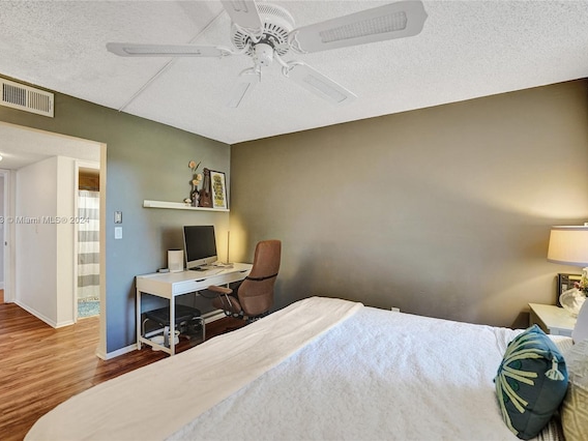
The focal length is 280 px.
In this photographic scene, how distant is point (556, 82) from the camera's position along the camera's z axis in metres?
2.29

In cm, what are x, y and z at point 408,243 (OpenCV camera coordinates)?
(114, 23, 286)

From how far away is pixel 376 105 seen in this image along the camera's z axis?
107 inches

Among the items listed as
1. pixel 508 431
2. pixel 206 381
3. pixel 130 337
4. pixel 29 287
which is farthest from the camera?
pixel 29 287

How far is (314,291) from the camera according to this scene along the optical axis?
341cm

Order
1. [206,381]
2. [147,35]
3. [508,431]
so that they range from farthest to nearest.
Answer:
[147,35] → [206,381] → [508,431]

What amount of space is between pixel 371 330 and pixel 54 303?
4.01 m

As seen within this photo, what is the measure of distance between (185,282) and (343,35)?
2460 mm

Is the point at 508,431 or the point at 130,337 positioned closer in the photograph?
the point at 508,431

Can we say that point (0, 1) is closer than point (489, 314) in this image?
Yes

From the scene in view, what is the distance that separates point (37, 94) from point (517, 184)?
3.99 metres

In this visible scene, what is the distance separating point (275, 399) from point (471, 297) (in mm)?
2212

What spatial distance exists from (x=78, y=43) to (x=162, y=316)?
2.35 meters

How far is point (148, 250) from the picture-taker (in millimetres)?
3080

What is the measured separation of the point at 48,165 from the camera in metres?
3.90

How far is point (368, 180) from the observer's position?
308cm

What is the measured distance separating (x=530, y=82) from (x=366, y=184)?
1.52m

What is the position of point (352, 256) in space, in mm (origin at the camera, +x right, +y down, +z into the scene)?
(646, 396, 3172)

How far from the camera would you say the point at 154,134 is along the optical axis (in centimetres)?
312

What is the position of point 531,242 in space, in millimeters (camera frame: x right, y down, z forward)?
(1948, 182, 2379)

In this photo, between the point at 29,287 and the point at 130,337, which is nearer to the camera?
the point at 130,337

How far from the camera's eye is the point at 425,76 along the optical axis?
216cm

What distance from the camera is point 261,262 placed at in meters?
2.84
